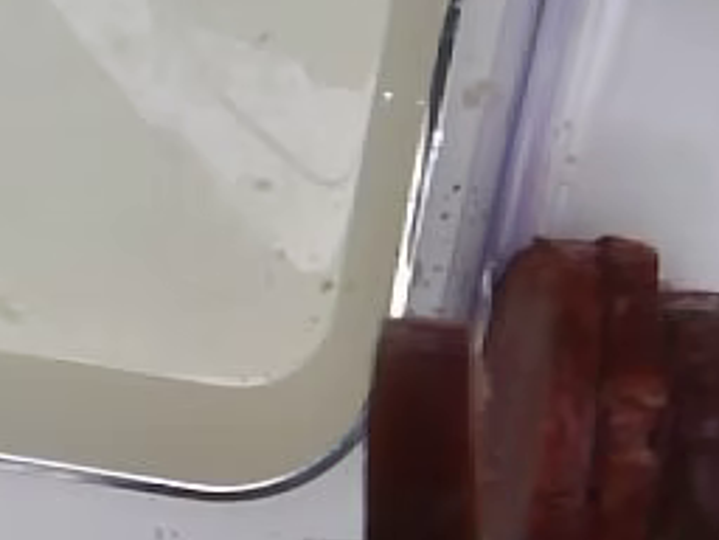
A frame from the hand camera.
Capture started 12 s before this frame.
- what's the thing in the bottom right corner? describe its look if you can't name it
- dark reddish-brown blocky pieces
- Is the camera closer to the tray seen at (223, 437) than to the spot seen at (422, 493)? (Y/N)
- N
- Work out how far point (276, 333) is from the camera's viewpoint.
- The camera is 25.7 centimeters from point (276, 333).
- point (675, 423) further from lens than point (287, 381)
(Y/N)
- N
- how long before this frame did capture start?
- Capture started 12 s before this frame.
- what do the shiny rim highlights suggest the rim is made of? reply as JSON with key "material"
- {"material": "metal"}
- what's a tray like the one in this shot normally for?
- It's normally used to hold or carry things such as food.
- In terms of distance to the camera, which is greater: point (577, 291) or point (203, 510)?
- Point (203, 510), by depth.
